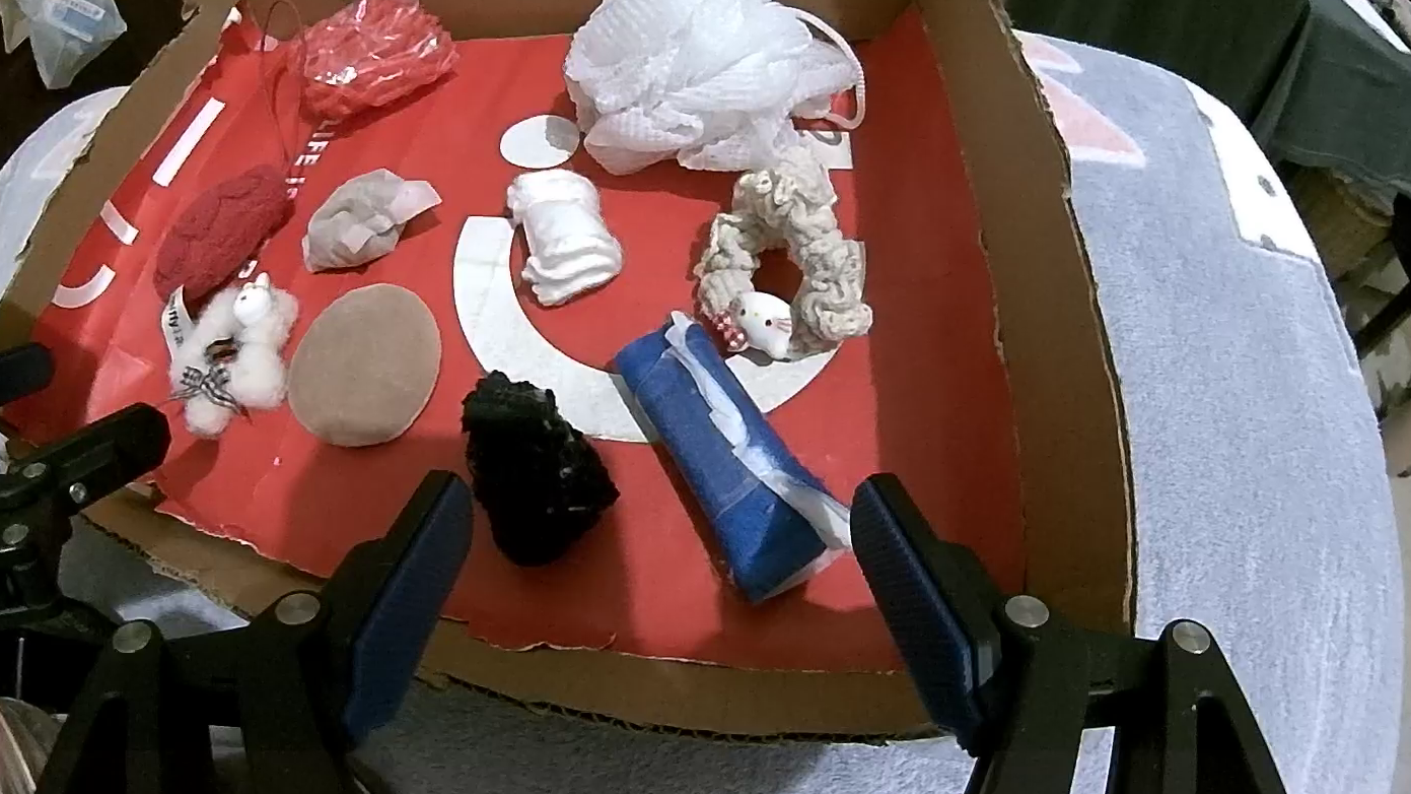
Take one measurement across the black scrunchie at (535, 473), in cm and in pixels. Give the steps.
Physical size ≈ 4.6 cm
Opposite edges: (466, 394), (579, 540)
Size in the image = √((579 - 466)² + (540 - 394)²) = 185 px
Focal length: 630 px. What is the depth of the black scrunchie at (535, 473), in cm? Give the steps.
Distance from the camera = focal length · physical size / size in the image = 630 · 4.6 / 185 = 15.7 cm
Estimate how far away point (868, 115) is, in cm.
23.2
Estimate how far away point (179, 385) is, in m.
0.183
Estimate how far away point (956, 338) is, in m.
0.162
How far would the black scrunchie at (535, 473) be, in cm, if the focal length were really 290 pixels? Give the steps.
Distance from the camera = focal length · physical size / size in the image = 290 · 4.6 / 185 = 7.2 cm
